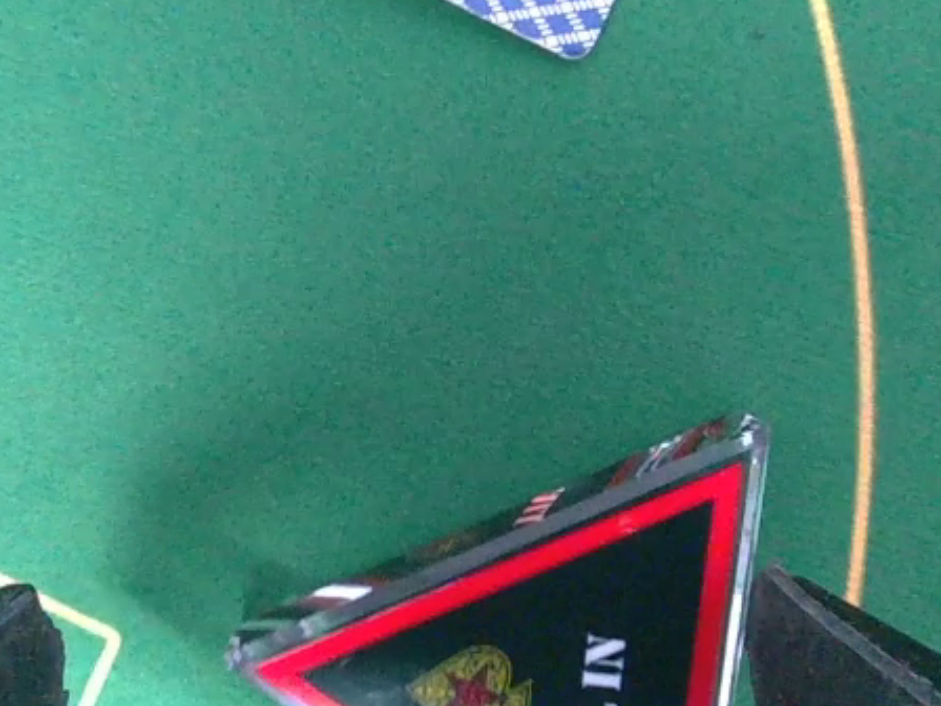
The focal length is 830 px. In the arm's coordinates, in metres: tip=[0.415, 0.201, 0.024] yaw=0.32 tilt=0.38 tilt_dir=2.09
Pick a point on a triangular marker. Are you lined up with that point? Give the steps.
Triangular marker: pixel (534, 669)
Where the gripper would land: (404, 628)
Offset right in the image: about 0.015 m
Offset up in the image: about -0.004 m
Image right, in the arm's axes = (cos(yaw), sin(yaw)) = (cos(0.32), sin(0.32)) = (0.949, 0.315)
Image up, in the arm's axes = (-sin(yaw), cos(yaw)) = (-0.315, 0.949)
Move = offset right * image right + offset up * image up = 0.015 * (0.949, 0.315) + (-0.004) * (-0.315, 0.949) = (0.015, 0.001) m
Target = tip + move = (0.415, 0.201) + (0.015, 0.001) = (0.430, 0.202) m
Distance to move = sqrt(0.015^2 + 0.001^2) = 0.015 m
Lined up (within 0.02 m)? 0.015 < 0.02, so yes
